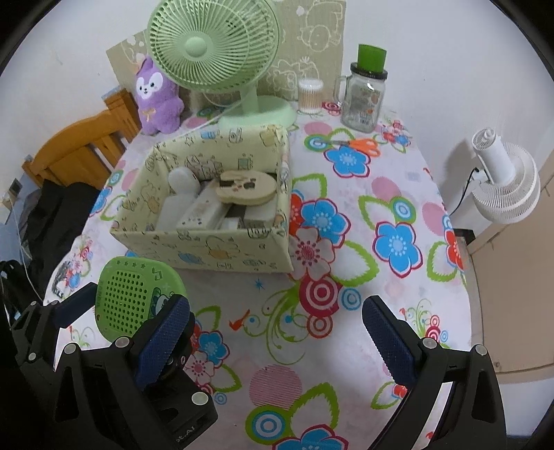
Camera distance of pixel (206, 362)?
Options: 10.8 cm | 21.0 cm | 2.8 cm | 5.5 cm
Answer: 21.0 cm
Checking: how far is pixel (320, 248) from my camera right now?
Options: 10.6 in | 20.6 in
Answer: 10.6 in
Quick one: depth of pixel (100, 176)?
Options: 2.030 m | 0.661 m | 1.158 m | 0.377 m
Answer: 0.661 m
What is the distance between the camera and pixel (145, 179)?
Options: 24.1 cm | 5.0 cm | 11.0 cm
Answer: 24.1 cm
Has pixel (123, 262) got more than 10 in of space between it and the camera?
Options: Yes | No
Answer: No
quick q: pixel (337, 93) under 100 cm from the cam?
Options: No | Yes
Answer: Yes
